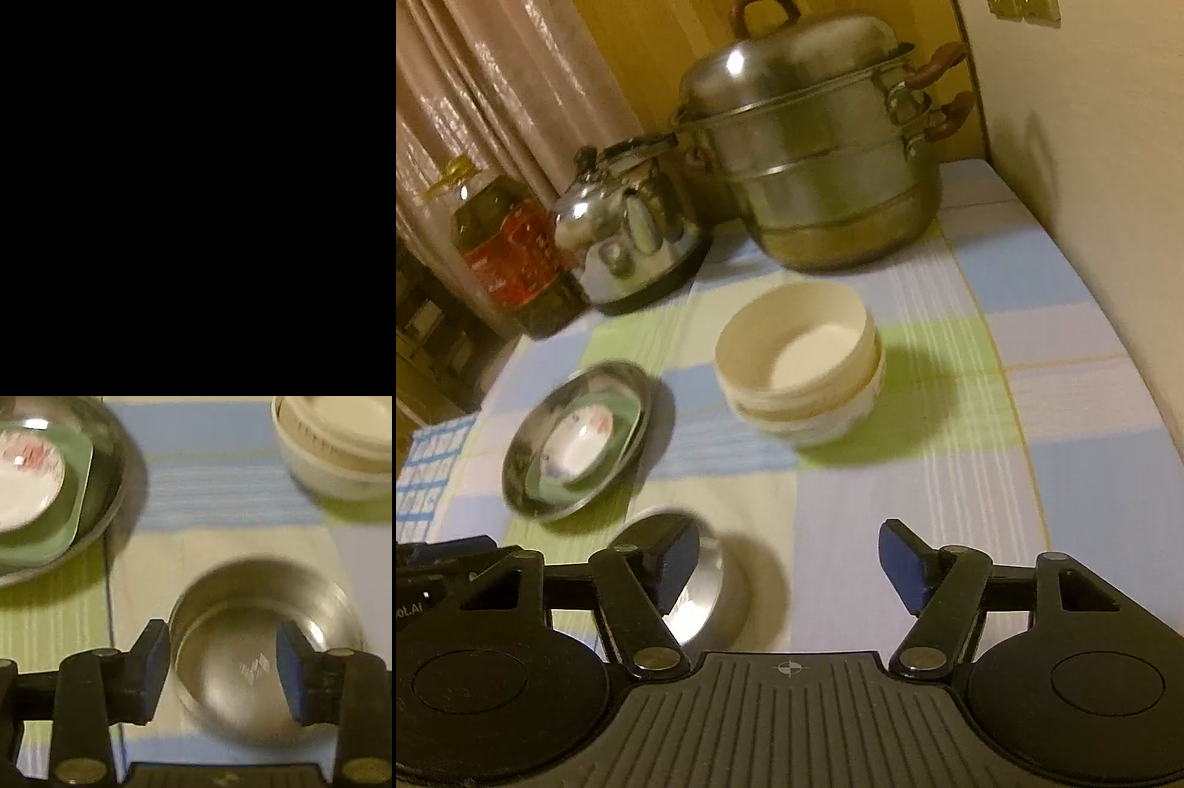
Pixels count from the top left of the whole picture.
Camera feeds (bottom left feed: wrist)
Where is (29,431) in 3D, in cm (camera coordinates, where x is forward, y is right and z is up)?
(38.6, -14.4, 13.2)

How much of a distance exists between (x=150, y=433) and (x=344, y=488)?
17.6 cm

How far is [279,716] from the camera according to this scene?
11.74 inches

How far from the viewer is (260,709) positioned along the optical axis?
30.0 cm

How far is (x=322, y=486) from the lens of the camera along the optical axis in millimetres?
337

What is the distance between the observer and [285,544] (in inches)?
14.16

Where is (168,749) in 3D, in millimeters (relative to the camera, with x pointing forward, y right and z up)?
(287, -17, -96)

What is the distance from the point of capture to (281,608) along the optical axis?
1.064 ft

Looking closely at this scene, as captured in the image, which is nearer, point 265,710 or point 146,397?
point 265,710

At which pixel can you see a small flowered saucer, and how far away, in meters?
[0,484], 0.369 meters

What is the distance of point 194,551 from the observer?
35.2 centimetres

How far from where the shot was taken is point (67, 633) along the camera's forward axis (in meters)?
0.320

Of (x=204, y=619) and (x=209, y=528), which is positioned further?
(x=209, y=528)

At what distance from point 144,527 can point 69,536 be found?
56 millimetres

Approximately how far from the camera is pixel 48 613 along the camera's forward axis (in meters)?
0.325

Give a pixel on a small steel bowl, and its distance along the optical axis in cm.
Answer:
[261,667], 31.3 cm

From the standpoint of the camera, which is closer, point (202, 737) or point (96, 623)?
point (202, 737)

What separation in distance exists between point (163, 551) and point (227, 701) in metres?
0.118

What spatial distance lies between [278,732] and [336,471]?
175 mm
